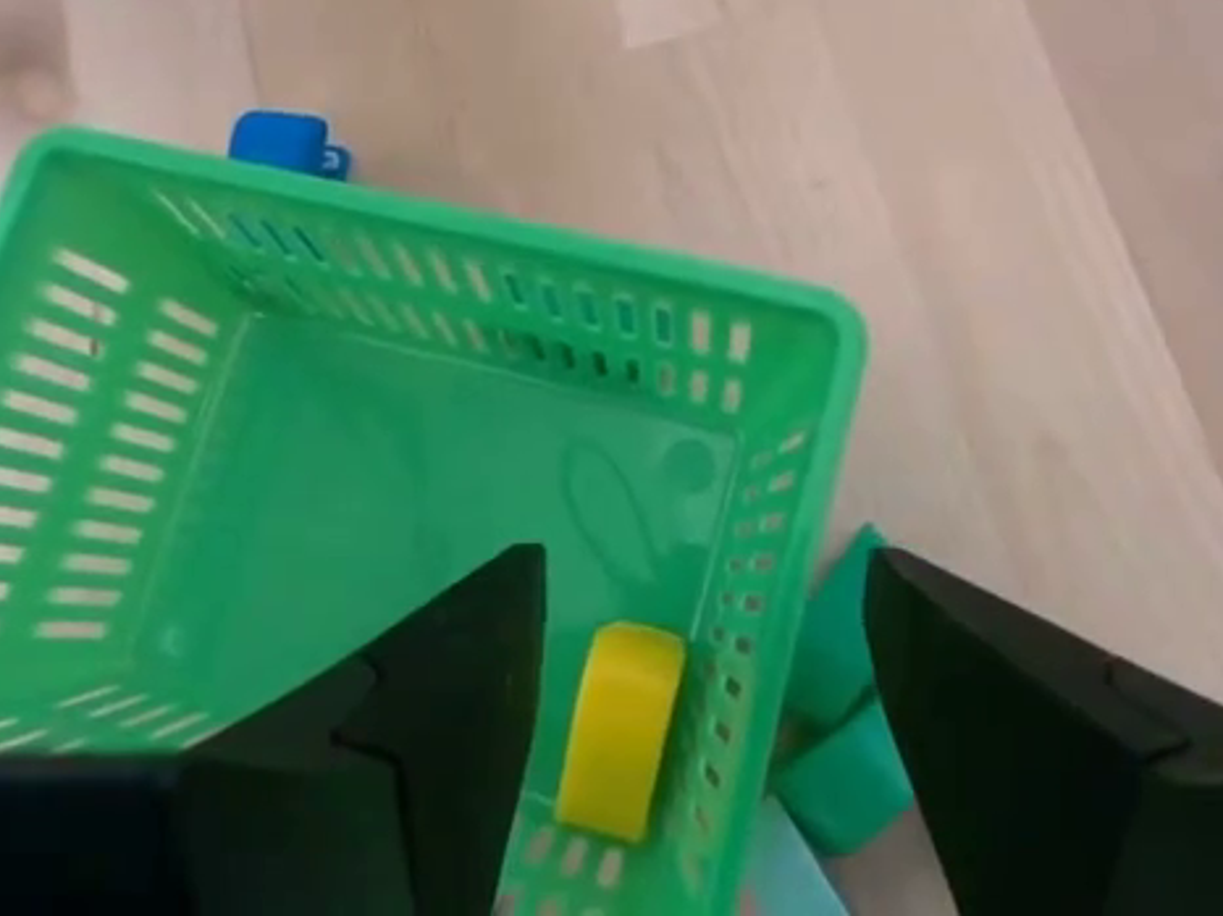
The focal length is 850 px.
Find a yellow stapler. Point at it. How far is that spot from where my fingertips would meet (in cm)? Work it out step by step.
Where the fingertips would meet: pixel (720, 591), depth ≈ 10.9 cm
Yellow stapler: pixel (620, 728), depth ≈ 15.1 cm
Ahead = object depth - fingertip depth = 15.1 - 10.9 = 4.2 cm
Right of the fingertips ≈ -1.4 cm
Down from the fingertips ≈ 3.2 cm
Total distance = sqrt(ahead^2 + right^2 + down^2) = sqrt(4.2^2 + (-1.4)^2 + 3.2^2) = 5.5 cm
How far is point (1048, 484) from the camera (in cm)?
17.6
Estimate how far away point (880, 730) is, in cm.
15.9
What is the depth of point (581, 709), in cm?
15.3
